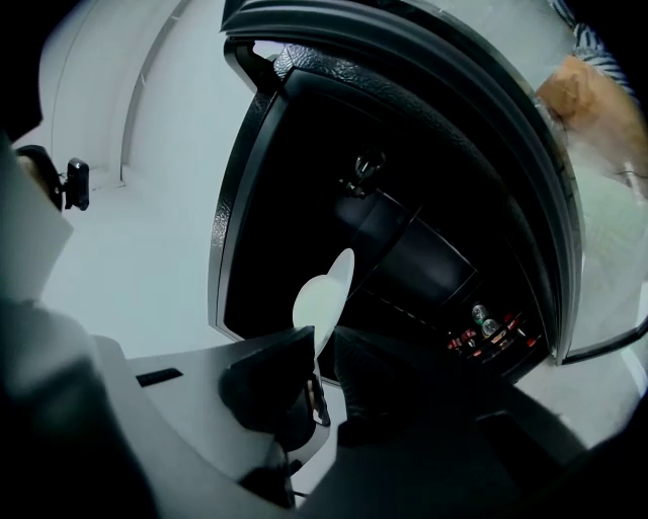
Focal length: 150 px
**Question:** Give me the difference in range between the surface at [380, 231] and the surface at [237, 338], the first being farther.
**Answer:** 17.1 centimetres

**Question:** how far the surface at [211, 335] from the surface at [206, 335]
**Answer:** 1.9 centimetres

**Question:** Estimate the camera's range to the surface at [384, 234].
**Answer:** 38.4 centimetres

